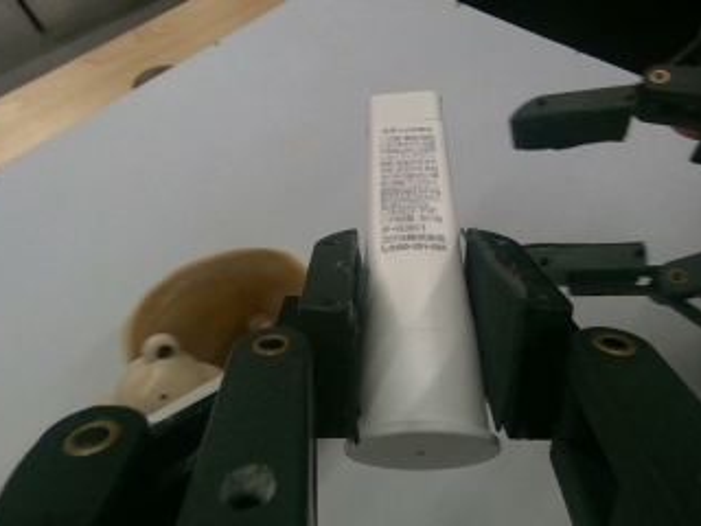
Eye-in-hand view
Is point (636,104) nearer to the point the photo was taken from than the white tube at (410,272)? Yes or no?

No

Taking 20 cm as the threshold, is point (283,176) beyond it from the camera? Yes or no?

Yes

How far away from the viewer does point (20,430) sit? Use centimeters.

23.2 cm

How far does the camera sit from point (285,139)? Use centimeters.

34.6 cm

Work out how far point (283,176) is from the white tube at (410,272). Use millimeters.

248 mm

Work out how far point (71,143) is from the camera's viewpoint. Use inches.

13.4 in

